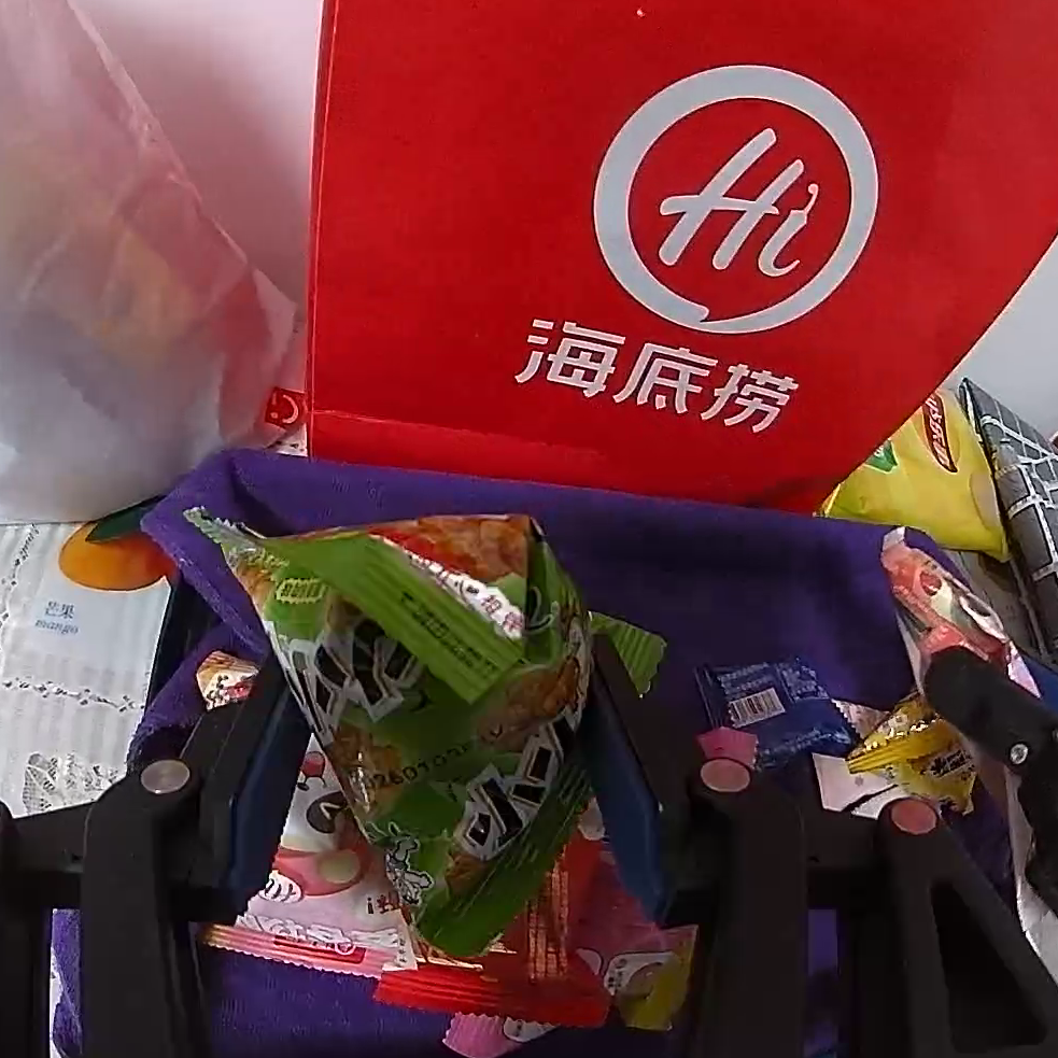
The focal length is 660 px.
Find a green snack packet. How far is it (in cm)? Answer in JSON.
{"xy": [432, 645], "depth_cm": 8.4}
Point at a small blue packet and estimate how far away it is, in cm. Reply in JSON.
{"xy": [778, 703], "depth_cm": 21.3}
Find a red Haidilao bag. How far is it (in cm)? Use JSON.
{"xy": [707, 110], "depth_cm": 13.2}
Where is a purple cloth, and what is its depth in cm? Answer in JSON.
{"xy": [731, 581], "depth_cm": 26.0}
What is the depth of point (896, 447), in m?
0.278
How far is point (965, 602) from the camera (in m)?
0.131
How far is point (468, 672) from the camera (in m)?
0.083
